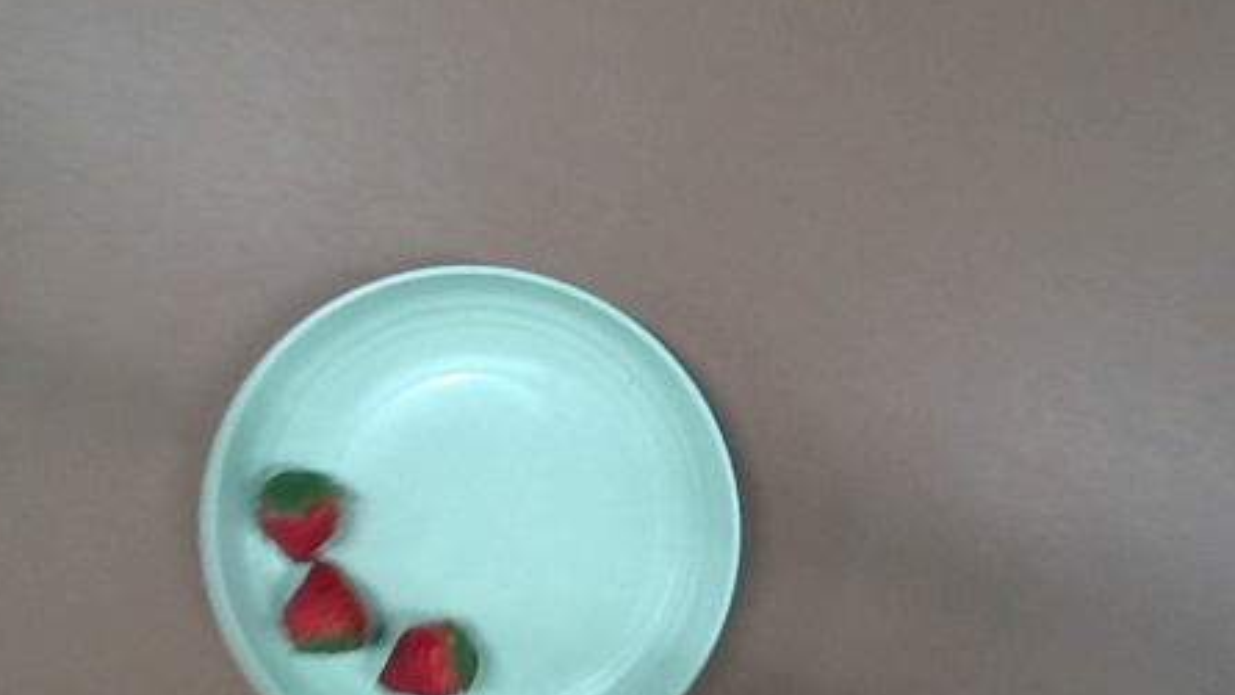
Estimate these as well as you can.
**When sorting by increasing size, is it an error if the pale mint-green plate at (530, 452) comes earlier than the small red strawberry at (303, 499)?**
yes

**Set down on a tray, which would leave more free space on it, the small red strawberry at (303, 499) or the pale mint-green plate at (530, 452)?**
the small red strawberry

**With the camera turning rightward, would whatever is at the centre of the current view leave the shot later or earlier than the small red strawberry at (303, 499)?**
later

